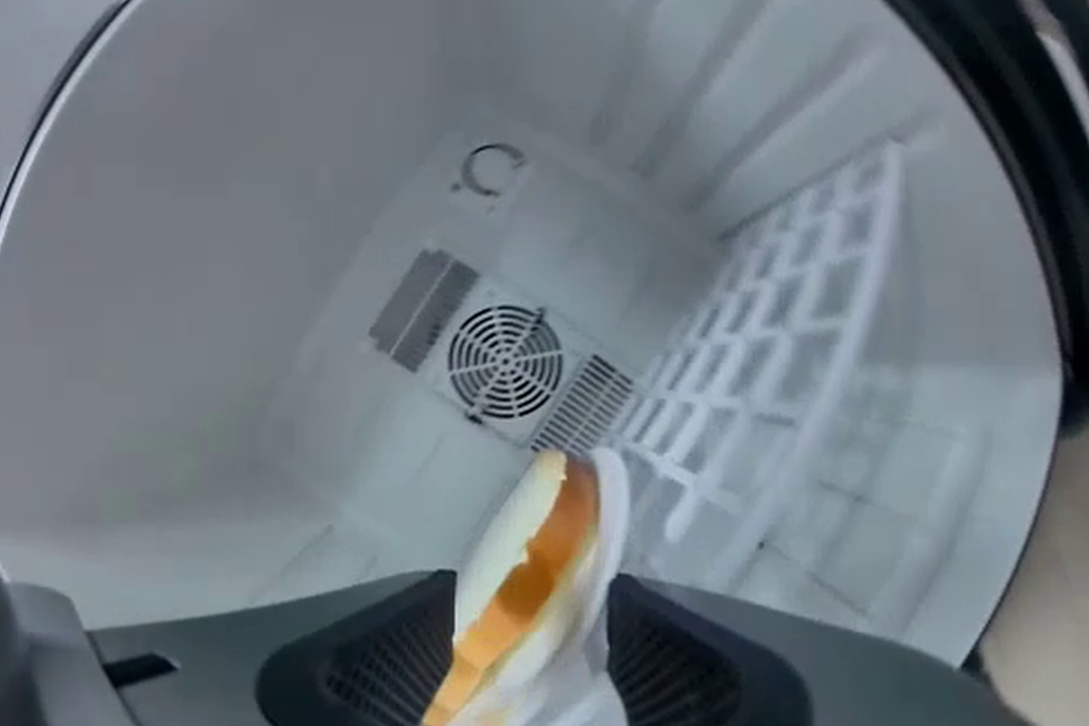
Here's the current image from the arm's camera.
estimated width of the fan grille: 81 mm
